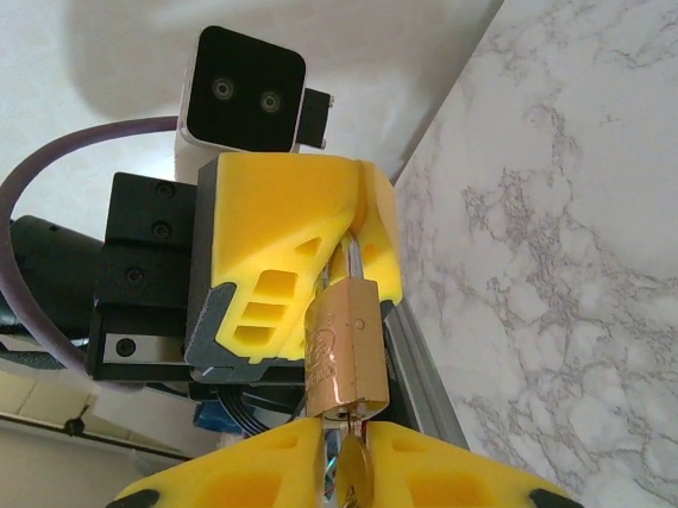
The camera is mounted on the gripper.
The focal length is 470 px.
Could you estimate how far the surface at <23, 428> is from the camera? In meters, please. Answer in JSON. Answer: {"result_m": 2.952}
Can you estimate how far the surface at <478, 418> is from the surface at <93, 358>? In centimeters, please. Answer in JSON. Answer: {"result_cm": 25.0}
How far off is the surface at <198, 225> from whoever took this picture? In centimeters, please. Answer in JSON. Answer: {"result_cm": 13.5}
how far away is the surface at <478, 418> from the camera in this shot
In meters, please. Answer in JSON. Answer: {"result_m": 0.310}
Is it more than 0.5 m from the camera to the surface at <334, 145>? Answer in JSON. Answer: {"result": true}
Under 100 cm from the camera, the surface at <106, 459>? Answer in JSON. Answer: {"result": false}
